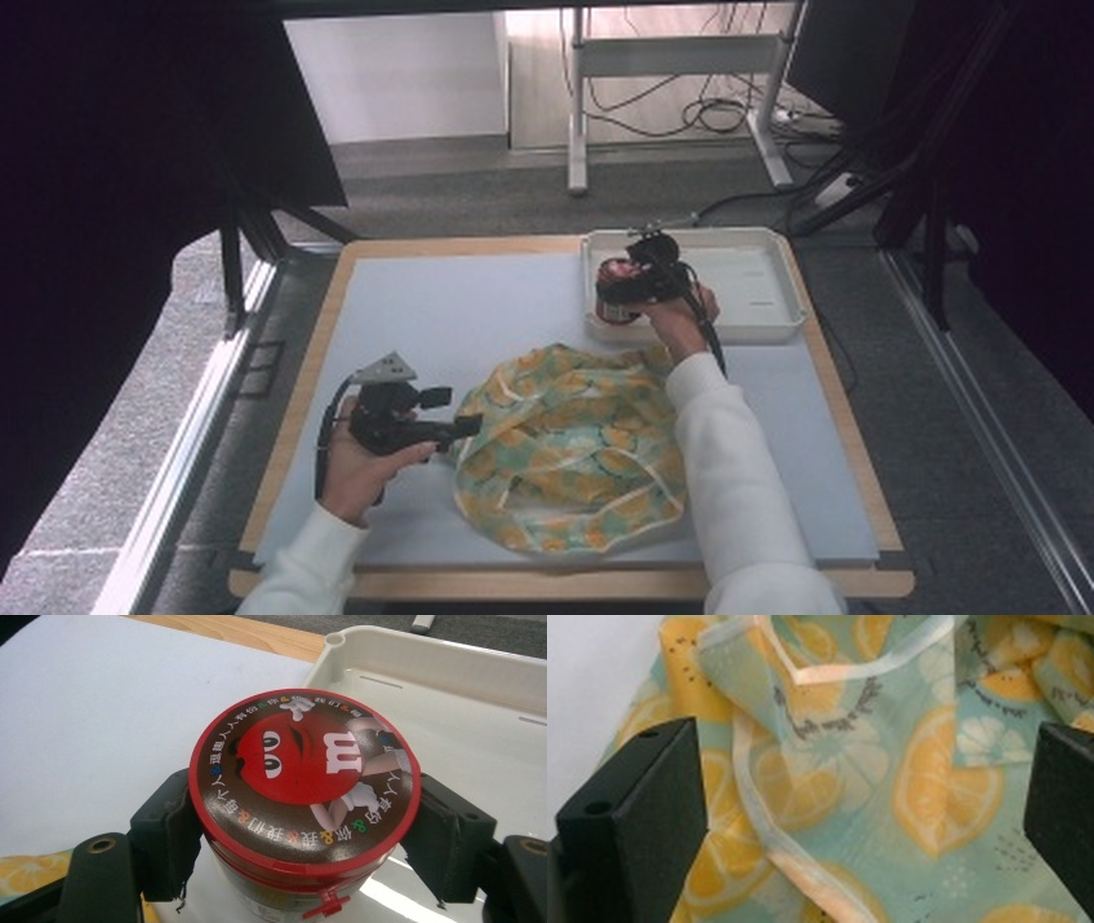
Depth of the cloth near column 899, row 722 from the viewer? I need it in mm. Roughly is fine. Answer: 160 mm
Depth of the surface at column 661, row 700 from the viewer? I need it in mm. Roughly is fine. Answer: 185 mm
Depth of the surface at column 586, row 671 from the viewer? I need it in mm. Roughly is fine. Answer: 212 mm
Depth of the surface at column 839, row 618 from the viewer? I need it in mm. Roughly is fine. Answer: 239 mm
Depth of the surface at column 972, row 707 from the viewer? I need it in mm. Roughly is fine. Answer: 251 mm
Depth of the surface at column 622, row 832 from the viewer? I need it in mm. Roughly is fine. Answer: 72 mm
